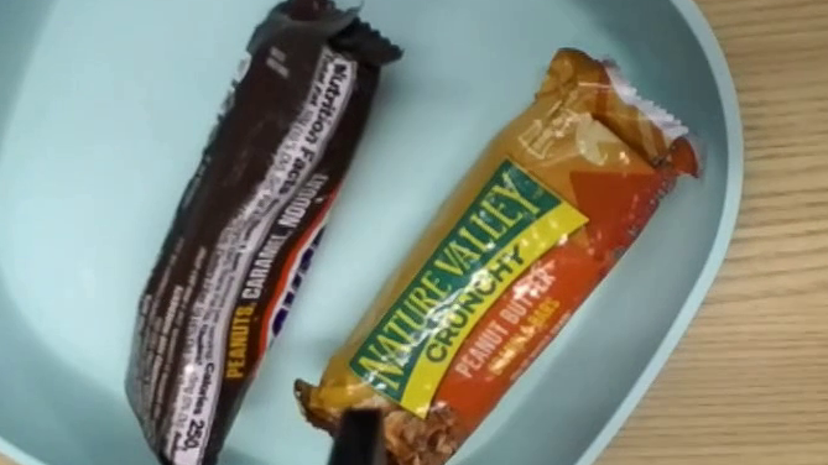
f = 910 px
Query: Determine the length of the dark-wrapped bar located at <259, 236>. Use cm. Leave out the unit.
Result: 11.9
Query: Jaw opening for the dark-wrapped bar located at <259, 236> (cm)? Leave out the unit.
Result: 3.3
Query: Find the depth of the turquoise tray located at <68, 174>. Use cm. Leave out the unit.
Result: 23.6
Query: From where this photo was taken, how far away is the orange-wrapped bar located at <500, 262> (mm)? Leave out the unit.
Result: 219
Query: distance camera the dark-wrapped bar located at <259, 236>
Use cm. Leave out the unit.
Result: 21.4
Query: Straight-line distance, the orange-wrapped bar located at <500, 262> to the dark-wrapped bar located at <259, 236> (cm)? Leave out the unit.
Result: 5.8
